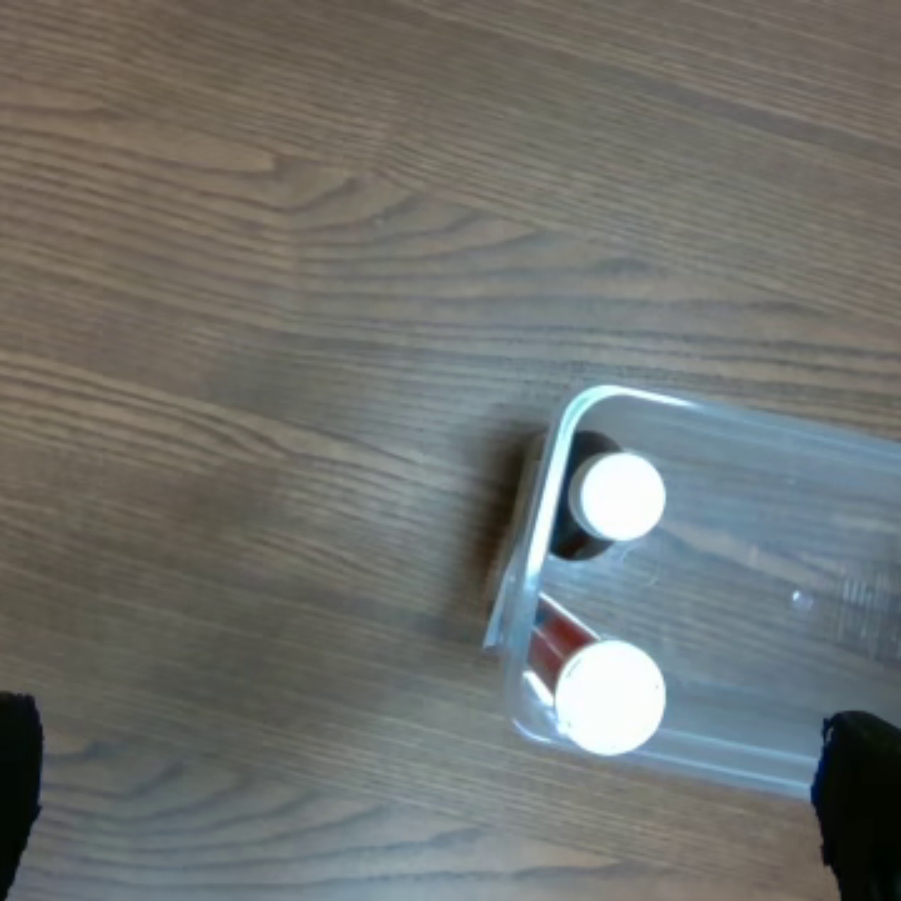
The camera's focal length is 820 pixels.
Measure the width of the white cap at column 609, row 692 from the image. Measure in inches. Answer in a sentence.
In reality, the white cap at column 609, row 692 is 1.3 in wide.
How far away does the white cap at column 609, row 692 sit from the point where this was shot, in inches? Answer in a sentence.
Relative to the camera, the white cap at column 609, row 692 sits at a depth of 9.7 in.
